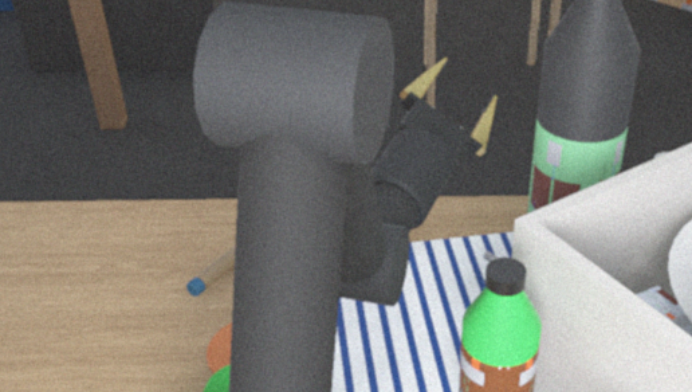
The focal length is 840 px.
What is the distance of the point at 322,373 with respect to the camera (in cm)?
41.6

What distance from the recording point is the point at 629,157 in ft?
8.281

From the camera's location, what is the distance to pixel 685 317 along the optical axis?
680mm

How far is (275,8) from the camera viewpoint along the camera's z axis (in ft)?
1.267

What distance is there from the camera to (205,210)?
3.250ft

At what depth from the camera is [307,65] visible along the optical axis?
36.2 cm

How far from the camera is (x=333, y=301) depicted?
16.21 inches

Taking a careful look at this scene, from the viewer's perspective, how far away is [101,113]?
275.9cm

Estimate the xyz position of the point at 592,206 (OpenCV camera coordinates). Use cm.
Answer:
(20.5, 0.8, 69.0)

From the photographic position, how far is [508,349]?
24.25 inches
